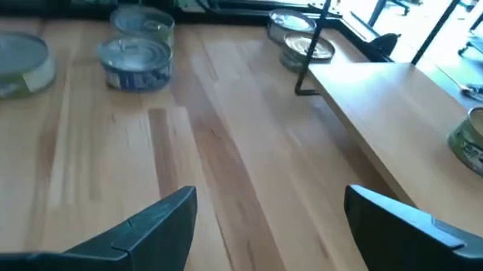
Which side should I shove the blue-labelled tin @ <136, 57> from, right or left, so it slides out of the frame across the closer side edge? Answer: right
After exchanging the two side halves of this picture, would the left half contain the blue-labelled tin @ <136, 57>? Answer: no
